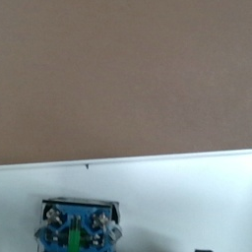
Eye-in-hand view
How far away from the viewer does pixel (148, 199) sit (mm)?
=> 199 mm
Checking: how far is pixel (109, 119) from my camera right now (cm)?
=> 41.6 cm
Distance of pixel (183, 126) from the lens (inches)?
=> 16.1 in
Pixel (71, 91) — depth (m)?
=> 0.422 m
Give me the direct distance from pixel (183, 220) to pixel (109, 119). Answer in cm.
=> 23.1 cm
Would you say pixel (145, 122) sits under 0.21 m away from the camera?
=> no
